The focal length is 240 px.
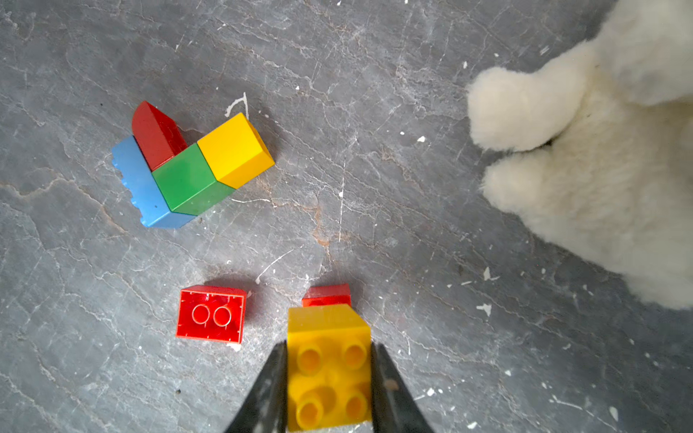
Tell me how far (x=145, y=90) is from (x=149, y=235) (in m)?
0.119

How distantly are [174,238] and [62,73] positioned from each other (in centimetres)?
18.0

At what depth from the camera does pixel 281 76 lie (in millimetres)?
207

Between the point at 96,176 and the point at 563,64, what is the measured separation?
1.176 ft

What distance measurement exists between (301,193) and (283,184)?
0.055 feet

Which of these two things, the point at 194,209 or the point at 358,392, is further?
the point at 194,209

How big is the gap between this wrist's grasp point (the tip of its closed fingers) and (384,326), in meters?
0.105

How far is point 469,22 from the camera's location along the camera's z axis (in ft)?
0.663

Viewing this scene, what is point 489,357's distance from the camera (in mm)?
183

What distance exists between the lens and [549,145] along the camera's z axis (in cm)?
16.3

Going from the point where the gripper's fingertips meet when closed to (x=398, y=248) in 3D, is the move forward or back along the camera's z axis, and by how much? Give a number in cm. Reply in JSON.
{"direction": "forward", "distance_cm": 9.6}

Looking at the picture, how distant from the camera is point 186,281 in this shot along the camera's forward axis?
0.653 ft

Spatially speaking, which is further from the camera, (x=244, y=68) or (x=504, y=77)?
(x=244, y=68)

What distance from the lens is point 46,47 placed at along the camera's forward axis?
22.2 cm

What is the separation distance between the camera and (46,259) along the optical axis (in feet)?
0.677

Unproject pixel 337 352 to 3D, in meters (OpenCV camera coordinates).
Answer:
(0.001, 0.046, 0.088)

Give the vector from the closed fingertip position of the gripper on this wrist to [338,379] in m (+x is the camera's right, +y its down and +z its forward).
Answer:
(0.001, 0.004, -0.008)

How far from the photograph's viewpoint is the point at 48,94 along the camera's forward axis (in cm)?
21.8

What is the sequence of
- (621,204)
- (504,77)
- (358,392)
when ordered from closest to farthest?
(358,392) < (621,204) < (504,77)

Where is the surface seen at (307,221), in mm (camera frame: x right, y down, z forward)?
(-22, 3, 197)

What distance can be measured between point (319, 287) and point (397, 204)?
87 mm

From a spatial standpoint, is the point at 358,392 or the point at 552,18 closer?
the point at 358,392

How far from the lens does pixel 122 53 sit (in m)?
0.217

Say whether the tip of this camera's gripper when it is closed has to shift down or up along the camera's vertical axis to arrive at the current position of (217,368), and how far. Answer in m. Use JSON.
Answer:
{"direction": "down", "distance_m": 0.062}

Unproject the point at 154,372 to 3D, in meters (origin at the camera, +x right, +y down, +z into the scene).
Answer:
(-0.144, 0.117, 0.195)

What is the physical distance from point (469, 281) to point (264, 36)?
0.836ft

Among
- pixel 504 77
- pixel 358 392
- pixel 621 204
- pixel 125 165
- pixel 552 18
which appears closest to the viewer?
pixel 358 392
